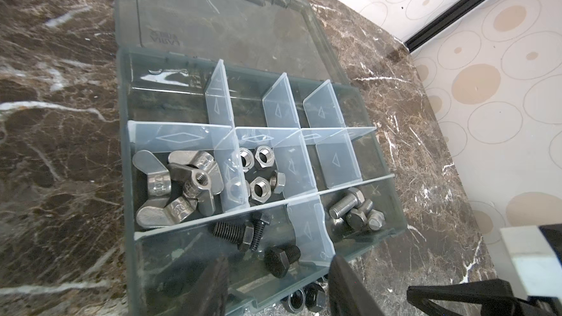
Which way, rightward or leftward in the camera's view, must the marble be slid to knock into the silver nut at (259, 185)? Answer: rightward
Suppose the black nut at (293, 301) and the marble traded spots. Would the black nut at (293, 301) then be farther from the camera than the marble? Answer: no
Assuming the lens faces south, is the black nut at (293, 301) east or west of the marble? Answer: west
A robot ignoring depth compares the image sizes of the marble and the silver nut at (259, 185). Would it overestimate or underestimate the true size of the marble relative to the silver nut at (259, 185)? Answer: overestimate
